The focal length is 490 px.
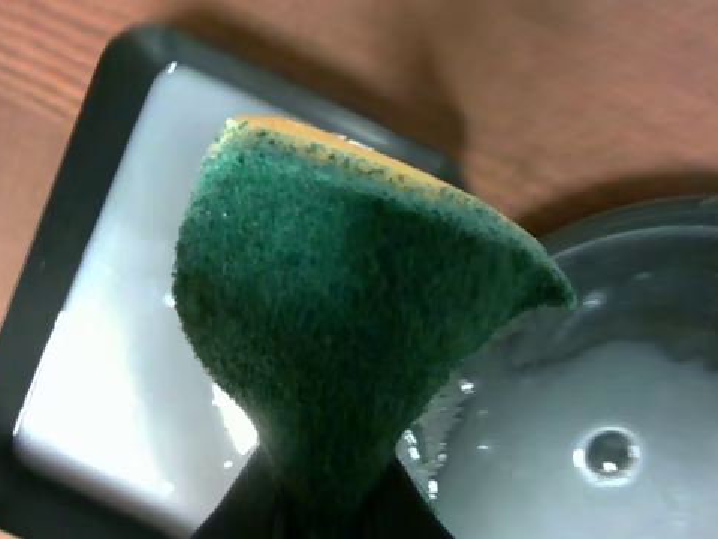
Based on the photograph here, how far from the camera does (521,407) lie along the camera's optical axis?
0.919 ft

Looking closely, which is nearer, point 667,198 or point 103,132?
point 103,132

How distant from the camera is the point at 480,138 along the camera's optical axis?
265mm

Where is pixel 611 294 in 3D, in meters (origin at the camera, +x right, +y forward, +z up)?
(0.136, 0.272, -0.013)

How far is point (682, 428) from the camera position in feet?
0.93

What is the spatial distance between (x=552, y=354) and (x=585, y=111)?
0.432 ft

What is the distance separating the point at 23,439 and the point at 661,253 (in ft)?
1.24

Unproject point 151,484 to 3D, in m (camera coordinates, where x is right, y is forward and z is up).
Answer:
(-0.125, 0.283, -0.130)

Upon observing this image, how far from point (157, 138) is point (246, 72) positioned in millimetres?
61

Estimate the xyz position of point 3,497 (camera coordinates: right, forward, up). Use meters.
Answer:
(-0.203, 0.260, -0.130)

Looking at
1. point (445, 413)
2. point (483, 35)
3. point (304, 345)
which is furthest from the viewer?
point (445, 413)

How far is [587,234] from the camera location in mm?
268

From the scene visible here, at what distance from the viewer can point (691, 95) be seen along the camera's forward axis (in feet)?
0.87

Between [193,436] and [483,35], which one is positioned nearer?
[483,35]

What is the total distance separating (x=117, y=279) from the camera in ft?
0.88

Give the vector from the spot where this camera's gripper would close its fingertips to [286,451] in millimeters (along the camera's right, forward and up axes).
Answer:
(-2, -31, 9)

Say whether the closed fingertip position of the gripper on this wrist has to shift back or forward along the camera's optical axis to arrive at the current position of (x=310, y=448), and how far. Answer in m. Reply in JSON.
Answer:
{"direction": "back", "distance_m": 0.031}

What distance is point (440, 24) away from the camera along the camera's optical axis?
0.26m

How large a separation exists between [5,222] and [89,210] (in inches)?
2.31

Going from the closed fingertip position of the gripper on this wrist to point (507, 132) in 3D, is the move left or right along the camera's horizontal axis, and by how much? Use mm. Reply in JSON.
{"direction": "right", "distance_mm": 87}

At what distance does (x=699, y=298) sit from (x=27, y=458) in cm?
39.6

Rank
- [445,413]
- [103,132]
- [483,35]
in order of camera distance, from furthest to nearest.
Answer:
1. [445,413]
2. [483,35]
3. [103,132]

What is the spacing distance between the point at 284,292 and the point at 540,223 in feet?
0.77

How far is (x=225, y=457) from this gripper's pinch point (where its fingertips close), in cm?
21.5

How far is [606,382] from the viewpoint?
280mm

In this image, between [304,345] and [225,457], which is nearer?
[304,345]

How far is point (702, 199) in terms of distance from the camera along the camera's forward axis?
0.885 feet
